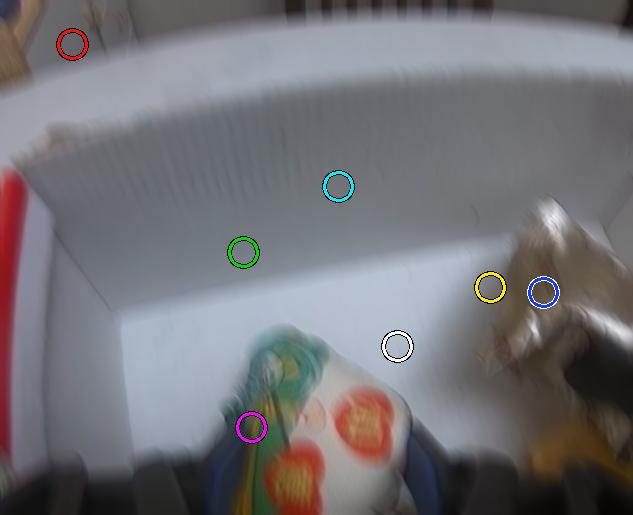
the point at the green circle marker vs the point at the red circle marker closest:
the point at the green circle marker
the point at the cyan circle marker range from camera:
19.2 cm
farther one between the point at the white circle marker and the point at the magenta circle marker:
the point at the white circle marker
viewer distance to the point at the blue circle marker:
15.0 cm
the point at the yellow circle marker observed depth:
23.3 cm
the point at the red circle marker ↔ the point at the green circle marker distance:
46.5 cm
